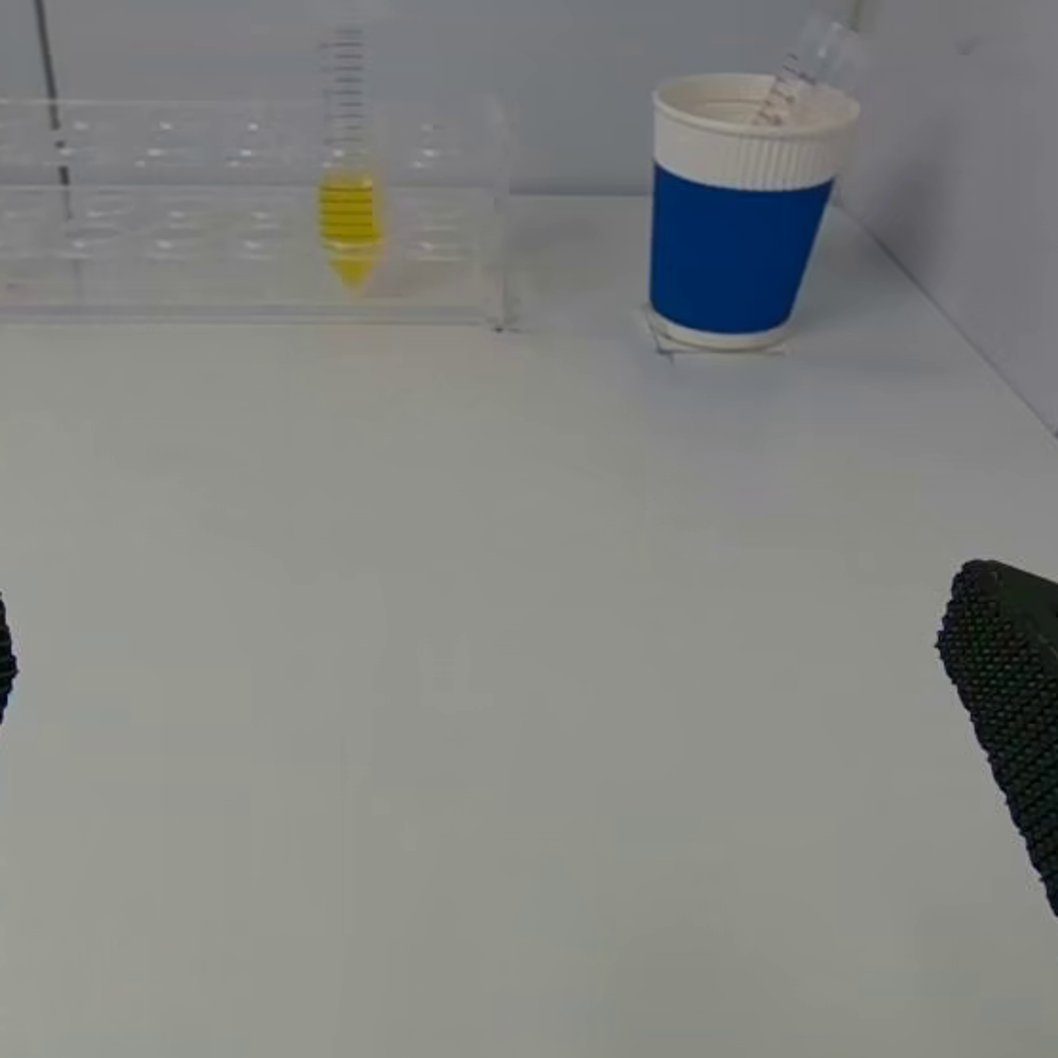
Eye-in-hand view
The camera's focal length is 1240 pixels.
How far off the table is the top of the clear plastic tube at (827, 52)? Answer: Its top is 0.106 m up.
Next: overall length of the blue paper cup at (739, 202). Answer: Probably 0.109 m.
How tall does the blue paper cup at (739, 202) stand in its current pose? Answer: Its top is 0.089 m up.
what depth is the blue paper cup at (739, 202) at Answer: Close to 0.460 m.
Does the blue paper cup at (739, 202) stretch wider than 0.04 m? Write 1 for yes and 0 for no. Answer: 1
